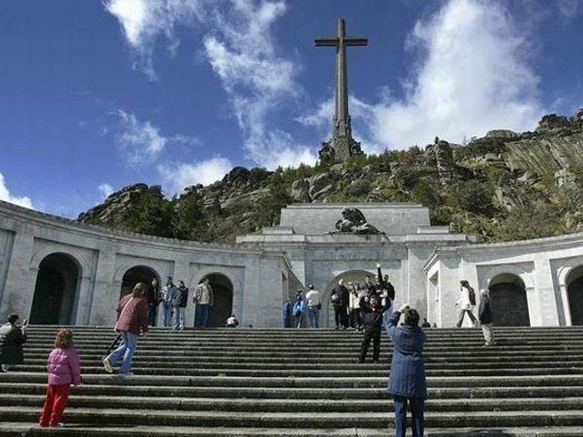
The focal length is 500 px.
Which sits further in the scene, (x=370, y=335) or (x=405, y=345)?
(x=370, y=335)

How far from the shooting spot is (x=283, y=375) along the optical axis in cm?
947

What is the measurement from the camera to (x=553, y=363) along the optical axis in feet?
31.6

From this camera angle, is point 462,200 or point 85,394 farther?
point 462,200

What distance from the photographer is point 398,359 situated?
19.7 feet

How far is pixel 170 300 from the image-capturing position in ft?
57.5

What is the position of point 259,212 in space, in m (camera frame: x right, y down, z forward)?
(-3.61, -0.70, 57.62)

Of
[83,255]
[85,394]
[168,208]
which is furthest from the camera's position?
[168,208]

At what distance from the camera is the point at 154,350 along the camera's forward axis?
454 inches

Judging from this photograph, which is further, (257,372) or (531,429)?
(257,372)

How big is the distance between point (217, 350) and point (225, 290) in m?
15.7

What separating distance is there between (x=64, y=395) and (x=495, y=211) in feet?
197

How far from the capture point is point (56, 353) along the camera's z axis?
22.9 ft

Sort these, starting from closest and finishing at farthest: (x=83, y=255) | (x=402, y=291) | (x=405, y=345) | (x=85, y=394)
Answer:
(x=405, y=345) < (x=85, y=394) < (x=83, y=255) < (x=402, y=291)

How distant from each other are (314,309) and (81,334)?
756cm

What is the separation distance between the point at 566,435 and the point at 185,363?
6.99 meters

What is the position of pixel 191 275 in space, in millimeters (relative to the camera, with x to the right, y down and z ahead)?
(-5052, 2913, 25939)

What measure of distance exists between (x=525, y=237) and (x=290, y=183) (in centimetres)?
3428

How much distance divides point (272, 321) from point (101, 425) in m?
18.7

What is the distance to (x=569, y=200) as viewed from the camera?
63400 millimetres

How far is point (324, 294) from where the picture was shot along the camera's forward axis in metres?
28.1

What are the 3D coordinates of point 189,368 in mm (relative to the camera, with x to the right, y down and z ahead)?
(-1976, 2927, 9970)

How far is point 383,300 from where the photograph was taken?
13.3 m
